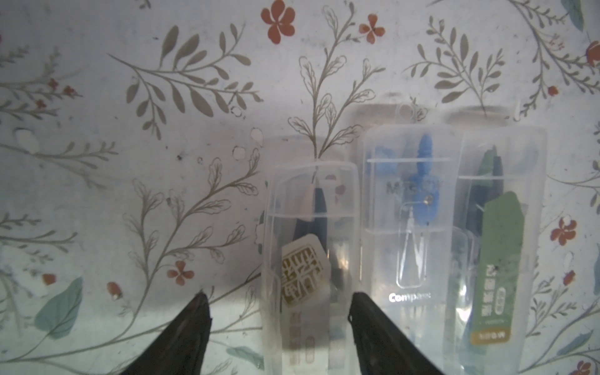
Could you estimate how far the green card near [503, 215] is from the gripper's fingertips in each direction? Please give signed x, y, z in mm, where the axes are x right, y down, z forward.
(103, -37, 4)
